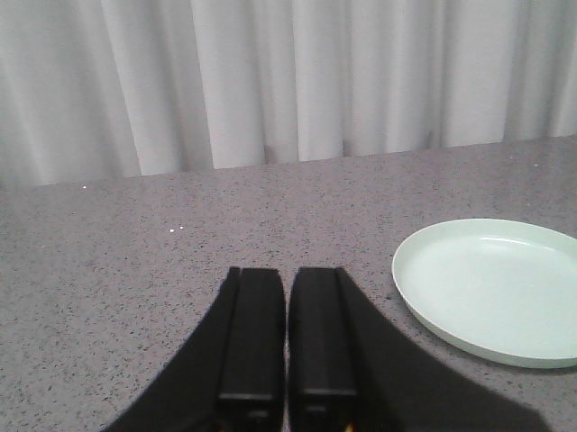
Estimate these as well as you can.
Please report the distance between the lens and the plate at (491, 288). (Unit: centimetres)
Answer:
~38 centimetres
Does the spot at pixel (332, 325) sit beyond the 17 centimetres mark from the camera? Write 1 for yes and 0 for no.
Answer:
0
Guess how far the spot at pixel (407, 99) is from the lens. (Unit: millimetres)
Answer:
~663 millimetres
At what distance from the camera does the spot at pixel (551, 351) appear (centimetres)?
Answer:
~32 centimetres
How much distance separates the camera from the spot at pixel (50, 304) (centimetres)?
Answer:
~42 centimetres
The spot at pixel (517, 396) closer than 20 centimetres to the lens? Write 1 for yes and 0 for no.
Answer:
0
